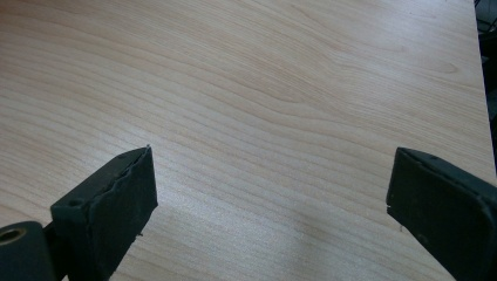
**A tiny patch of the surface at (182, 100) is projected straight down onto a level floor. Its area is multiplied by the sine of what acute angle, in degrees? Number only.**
90

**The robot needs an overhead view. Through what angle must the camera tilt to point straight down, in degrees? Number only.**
29

